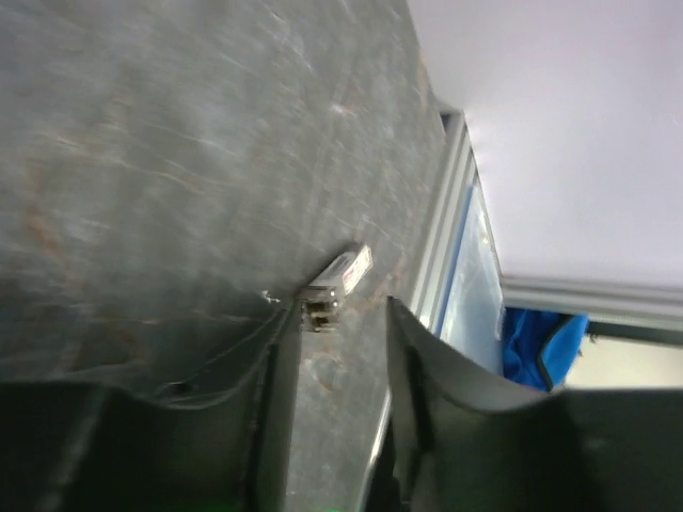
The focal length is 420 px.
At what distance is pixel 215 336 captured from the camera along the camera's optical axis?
0.410 feet

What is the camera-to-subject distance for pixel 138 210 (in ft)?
0.331

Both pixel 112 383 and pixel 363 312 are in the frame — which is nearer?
pixel 112 383

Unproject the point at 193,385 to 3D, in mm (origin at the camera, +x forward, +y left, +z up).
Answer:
(76, 28, -23)

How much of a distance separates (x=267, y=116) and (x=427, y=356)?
0.095 m

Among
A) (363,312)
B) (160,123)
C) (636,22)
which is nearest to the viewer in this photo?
(160,123)

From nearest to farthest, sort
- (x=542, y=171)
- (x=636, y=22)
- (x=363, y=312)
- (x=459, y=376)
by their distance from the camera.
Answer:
(x=459, y=376), (x=363, y=312), (x=636, y=22), (x=542, y=171)

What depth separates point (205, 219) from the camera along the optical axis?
0.392 ft

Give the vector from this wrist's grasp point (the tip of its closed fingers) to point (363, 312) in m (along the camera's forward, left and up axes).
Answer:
(0.063, -0.010, -0.009)

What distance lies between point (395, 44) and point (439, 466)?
0.221 meters

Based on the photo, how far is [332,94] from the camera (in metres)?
0.174

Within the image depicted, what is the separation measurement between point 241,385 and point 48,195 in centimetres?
5.5

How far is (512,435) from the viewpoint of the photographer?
0.045 meters

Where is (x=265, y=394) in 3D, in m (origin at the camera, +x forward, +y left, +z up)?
(0.084, 0.017, -0.027)

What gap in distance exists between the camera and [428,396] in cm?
7.6

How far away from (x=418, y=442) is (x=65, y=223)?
0.281 feet

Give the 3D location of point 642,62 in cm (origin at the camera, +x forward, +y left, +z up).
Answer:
(27.5, -19.7, 13.0)

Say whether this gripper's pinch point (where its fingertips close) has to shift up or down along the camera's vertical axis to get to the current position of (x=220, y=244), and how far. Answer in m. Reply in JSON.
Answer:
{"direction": "up", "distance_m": 0.022}

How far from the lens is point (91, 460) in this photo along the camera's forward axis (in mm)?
34

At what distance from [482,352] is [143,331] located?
0.435 meters

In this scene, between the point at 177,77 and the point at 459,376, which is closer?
the point at 459,376

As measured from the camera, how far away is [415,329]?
0.115 meters

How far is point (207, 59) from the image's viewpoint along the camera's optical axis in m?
0.117

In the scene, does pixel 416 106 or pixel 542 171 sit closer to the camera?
pixel 416 106

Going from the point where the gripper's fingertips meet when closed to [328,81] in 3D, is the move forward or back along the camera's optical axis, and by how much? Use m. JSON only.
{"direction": "forward", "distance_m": 0.022}

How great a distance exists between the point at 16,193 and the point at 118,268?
26 millimetres

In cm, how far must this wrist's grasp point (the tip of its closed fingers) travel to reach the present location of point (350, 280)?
3.2
